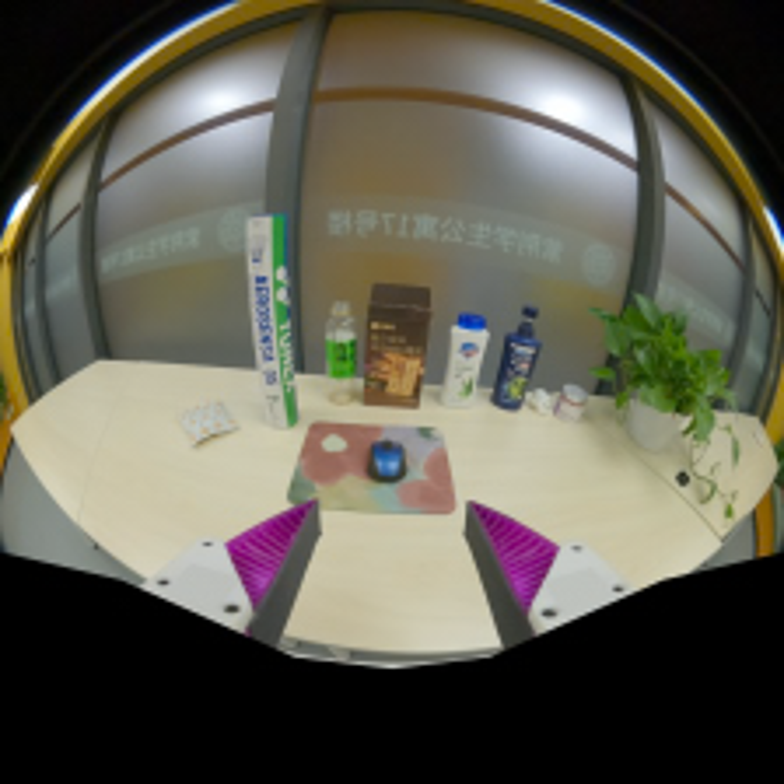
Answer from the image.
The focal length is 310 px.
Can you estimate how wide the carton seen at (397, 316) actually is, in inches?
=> 4.2 in
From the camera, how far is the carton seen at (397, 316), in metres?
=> 0.545 m
